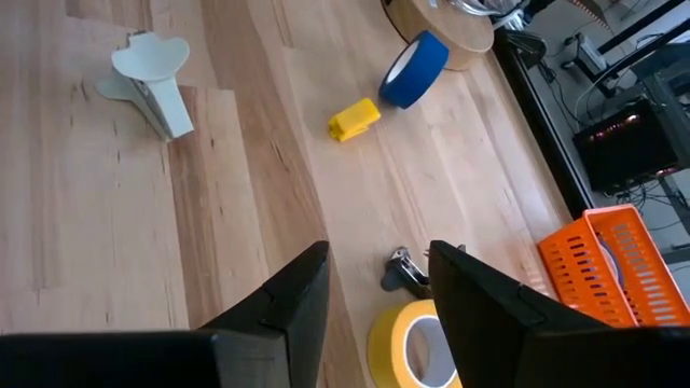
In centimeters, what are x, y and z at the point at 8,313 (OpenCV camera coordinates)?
(-13.9, 4.8, 14.0)

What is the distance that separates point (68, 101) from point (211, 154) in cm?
7.4

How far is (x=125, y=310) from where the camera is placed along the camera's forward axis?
15.9cm

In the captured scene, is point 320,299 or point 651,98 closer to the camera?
point 320,299

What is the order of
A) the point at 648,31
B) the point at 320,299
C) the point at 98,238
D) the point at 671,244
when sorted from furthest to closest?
the point at 648,31, the point at 671,244, the point at 98,238, the point at 320,299

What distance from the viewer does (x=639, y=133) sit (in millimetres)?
2239

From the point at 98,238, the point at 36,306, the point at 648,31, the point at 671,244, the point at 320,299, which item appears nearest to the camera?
the point at 320,299

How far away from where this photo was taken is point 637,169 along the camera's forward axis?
87.81 inches

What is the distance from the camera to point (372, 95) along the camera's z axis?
0.31 m

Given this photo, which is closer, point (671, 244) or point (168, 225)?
point (168, 225)

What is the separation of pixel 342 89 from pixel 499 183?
0.19m

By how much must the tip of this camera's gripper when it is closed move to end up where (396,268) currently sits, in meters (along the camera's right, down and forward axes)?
(0.018, 0.032, 0.128)

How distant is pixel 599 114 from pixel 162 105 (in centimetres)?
331.7

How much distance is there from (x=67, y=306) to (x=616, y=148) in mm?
2937

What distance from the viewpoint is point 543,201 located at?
1.264 feet

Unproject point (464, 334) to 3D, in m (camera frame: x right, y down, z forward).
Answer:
(0.026, 0.033, 0.081)

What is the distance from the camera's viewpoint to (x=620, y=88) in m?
2.83

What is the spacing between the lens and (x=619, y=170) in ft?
7.61

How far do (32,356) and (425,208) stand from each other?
26.6 centimetres

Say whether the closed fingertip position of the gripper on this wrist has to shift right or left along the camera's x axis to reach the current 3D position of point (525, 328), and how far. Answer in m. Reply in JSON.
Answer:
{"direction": "right", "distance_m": 0.018}

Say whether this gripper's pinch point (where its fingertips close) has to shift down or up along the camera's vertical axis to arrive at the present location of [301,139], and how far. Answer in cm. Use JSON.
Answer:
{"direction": "up", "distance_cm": 5.8}

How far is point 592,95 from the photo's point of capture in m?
2.96

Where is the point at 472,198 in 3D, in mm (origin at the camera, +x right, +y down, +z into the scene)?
(109, 3, 321)

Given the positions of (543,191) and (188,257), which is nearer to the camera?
(188,257)

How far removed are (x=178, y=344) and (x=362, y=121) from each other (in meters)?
0.23

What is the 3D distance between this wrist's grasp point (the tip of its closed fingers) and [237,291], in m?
0.11

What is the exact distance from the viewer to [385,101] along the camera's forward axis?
1.022 ft
